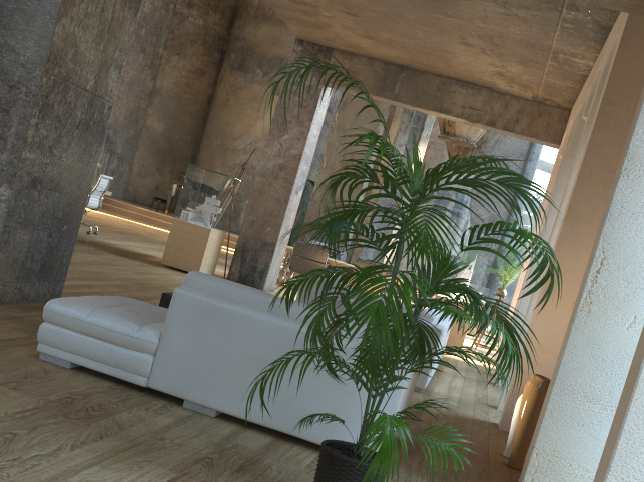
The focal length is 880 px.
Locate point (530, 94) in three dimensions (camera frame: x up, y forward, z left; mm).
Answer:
(2076, 12633, -2964)

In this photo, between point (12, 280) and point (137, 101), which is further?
point (137, 101)

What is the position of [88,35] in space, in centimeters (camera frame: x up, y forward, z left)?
(146, 645, 167)

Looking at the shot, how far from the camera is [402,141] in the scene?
19503 millimetres

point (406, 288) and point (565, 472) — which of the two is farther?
point (565, 472)

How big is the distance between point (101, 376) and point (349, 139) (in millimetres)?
15997

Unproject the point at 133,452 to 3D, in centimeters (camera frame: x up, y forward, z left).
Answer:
(-90, 371, 80)

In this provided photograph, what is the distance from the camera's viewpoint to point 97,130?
697 centimetres

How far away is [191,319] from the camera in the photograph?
475cm

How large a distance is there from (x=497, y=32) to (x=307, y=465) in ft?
23.1

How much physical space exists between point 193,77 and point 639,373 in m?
27.8

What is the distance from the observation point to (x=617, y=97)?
23.0 ft

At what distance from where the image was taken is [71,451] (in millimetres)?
3498

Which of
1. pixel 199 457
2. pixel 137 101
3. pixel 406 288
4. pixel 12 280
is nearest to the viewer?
pixel 406 288

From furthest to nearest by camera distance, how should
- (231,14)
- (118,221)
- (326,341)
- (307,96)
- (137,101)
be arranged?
(231,14) > (137,101) > (118,221) > (307,96) > (326,341)

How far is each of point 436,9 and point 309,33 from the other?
11.4ft

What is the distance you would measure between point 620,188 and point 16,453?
2908 millimetres

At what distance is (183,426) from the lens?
4365 millimetres

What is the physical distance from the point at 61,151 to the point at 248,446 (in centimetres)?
315

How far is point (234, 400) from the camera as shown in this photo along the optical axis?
4.69 m

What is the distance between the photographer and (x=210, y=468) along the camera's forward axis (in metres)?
3.79

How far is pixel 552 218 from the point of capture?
396 inches
